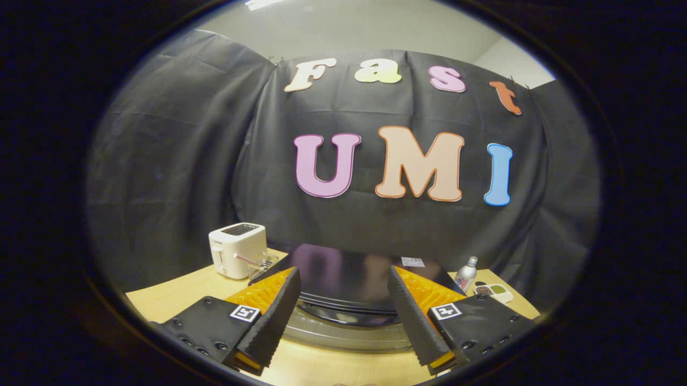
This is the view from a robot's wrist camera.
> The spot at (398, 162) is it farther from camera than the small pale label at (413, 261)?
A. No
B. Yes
B
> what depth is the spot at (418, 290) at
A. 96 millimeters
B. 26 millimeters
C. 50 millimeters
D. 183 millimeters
A
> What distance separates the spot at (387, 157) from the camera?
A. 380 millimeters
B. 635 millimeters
B
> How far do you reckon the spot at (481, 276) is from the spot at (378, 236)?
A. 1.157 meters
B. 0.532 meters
B
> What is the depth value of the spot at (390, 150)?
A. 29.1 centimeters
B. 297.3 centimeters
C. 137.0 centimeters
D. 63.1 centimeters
D
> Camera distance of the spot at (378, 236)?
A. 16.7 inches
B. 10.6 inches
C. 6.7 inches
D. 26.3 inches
D
